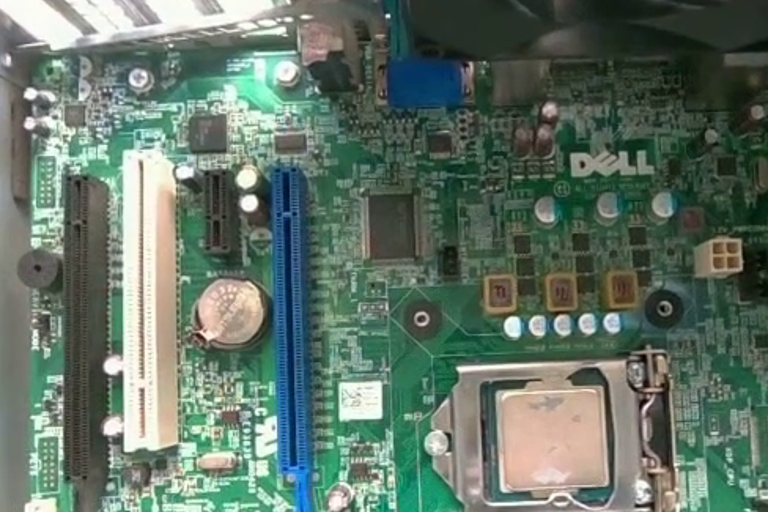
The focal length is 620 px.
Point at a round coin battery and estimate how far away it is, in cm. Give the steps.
Pixel: (228, 312)
Endpoints: (194, 313), (269, 313)
Size in the image = 269 − 194 = 75 px
Real size ≈ 2.3 cm
Depth = focal length × real size ÷ size in the image = 620 × 2.3 ÷ 75 = 19.0 cm
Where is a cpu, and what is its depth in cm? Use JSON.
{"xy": [553, 440], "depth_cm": 18.3}
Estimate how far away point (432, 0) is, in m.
0.124
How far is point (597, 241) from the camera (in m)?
0.195
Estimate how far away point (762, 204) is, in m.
0.197
